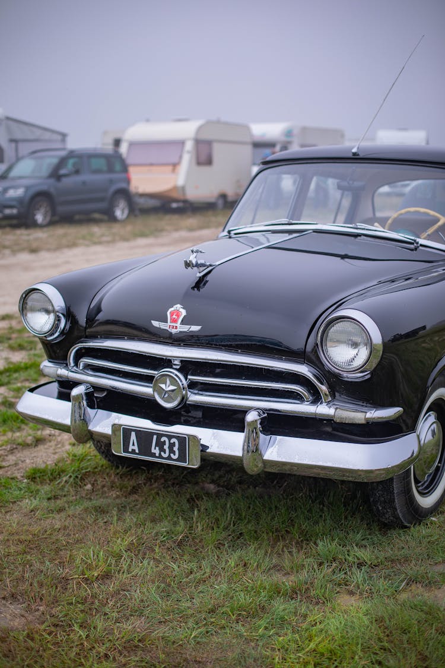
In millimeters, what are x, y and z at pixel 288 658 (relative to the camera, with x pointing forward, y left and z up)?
(2170, -205, -1016)

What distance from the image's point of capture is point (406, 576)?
260cm

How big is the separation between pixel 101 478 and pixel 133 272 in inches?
42.3

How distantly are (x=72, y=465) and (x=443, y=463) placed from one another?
1.87 meters

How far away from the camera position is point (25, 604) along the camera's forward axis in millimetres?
2506

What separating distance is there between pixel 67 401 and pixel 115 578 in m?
0.87

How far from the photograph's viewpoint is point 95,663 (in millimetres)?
2164

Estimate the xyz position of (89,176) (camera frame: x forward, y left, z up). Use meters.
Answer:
(15.56, 2.99, 3.53)

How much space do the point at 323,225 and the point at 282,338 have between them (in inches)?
47.9

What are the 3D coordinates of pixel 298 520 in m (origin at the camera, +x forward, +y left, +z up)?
(2.99, -0.33, -0.80)

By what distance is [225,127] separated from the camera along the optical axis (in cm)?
1892

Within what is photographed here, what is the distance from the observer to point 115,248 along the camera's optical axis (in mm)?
12344

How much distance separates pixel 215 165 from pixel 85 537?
16420mm

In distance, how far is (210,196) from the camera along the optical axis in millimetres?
18703

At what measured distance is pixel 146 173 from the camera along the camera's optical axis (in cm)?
1773

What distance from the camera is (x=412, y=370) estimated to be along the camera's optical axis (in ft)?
8.65

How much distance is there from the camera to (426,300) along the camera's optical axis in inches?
111

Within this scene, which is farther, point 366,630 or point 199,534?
point 199,534

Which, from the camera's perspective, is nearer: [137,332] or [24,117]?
[137,332]

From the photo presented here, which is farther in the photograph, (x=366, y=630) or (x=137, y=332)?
(x=137, y=332)

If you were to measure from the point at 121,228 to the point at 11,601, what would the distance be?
13146 millimetres

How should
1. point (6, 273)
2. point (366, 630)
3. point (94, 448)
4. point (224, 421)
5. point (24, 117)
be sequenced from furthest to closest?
point (24, 117) > point (6, 273) > point (94, 448) > point (224, 421) > point (366, 630)

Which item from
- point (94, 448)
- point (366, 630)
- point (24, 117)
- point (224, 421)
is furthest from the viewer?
point (24, 117)
